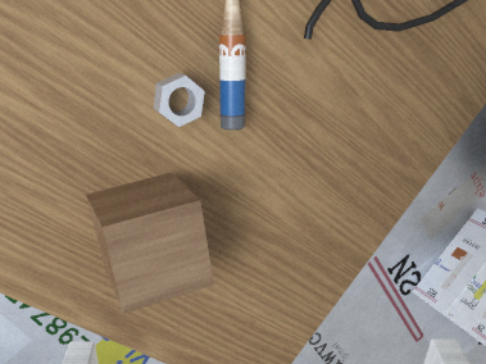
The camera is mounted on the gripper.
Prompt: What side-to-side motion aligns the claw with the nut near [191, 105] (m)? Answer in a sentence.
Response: The left-right offset of the nut near [191, 105] with respect to the end effector is 0.021 meters left.

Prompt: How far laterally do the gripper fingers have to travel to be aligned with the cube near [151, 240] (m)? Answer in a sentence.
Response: The left-right offset of the cube near [151, 240] with respect to the end effector is 0.041 meters left.

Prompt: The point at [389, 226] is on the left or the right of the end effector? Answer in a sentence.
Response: To grasp the point at [389, 226], the jaws have to slide right.

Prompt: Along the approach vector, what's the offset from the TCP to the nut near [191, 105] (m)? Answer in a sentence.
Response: To be level with the nut near [191, 105], the gripper must still advance 0.234 meters.

